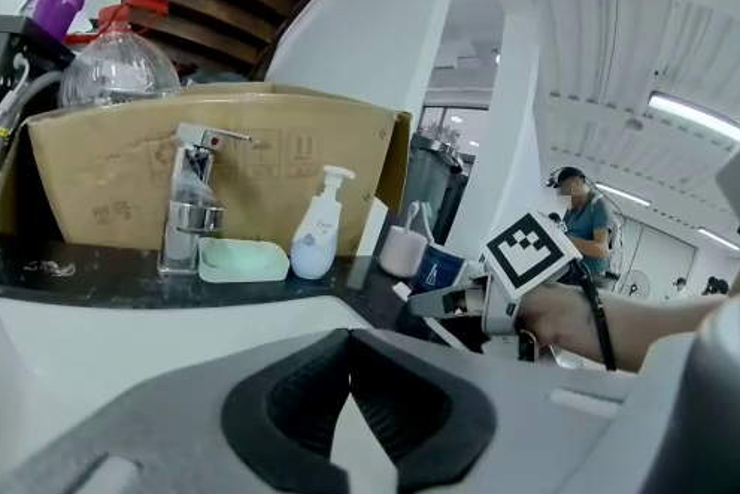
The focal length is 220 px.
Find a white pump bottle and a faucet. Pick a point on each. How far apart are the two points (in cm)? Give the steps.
White pump bottle: pixel (314, 235), depth ~ 31.2 cm
Faucet: pixel (193, 200), depth ~ 14.2 cm
Offset across the image ~ 7.1 cm
Depth offset = 31.2 - 14.2 = 17.0 cm
Total distance = sqrt(offset across the image**2 + depth offset**2) = sqrt(7.1**2 + 17.0**2) = 18.4 cm
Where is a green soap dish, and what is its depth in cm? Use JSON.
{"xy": [243, 260], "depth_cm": 27.5}
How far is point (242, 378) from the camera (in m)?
0.062
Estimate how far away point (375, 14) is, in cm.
89.8
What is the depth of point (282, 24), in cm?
133.4
